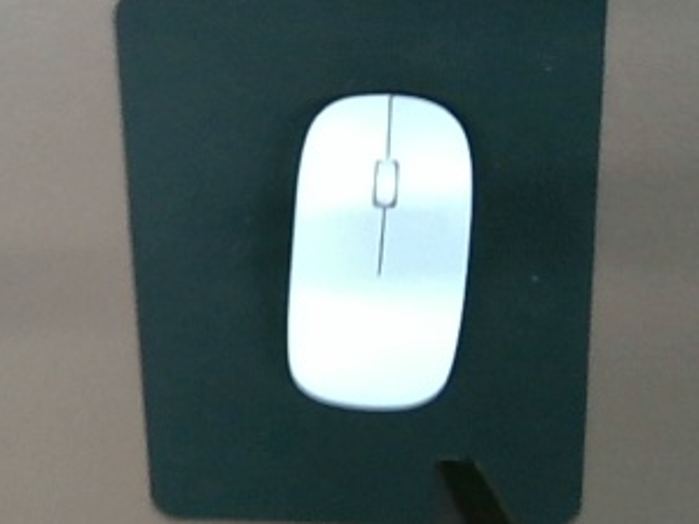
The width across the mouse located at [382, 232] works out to 5.7 cm.
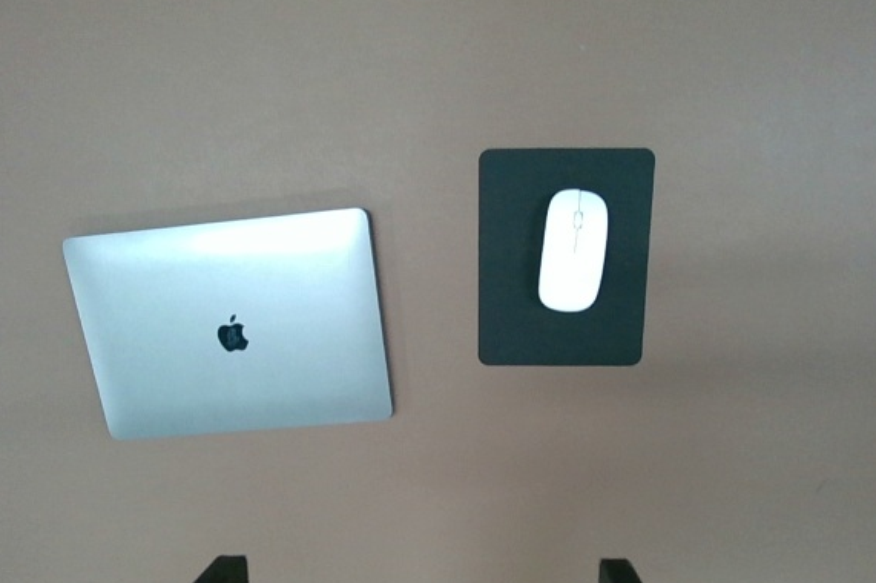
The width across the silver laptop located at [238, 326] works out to 21.2 cm.
